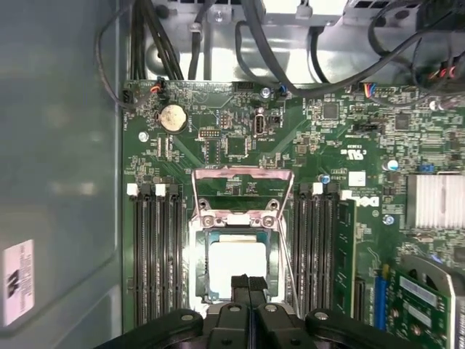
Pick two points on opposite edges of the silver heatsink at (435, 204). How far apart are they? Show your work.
Real size ≈ 4.2 cm
Endpoints: (435, 174), (435, 227)
Size in pixels = 227 − 174 = 53 px
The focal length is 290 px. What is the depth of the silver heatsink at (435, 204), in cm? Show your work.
Depth = focal length × real size / size in pixels = 290 × 4.2 / 53 = 23.0 cm
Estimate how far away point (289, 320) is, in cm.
10.6
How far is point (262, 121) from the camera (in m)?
0.22
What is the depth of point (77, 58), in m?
0.16
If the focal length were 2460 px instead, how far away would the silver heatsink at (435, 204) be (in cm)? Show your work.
Depth = focal length × real size / size in pixels = 2460 × 4.2 / 53 = 194.9 cm
